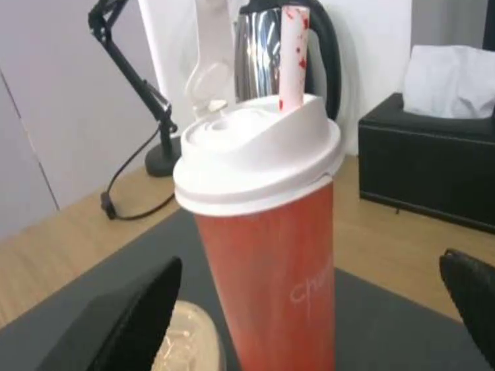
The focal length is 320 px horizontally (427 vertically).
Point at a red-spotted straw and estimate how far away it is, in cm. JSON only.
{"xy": [294, 55], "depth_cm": 13.3}
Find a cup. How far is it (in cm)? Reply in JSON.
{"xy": [276, 308], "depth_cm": 16.4}
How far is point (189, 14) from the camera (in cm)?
84.2
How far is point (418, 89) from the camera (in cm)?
45.1
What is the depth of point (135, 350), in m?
0.090
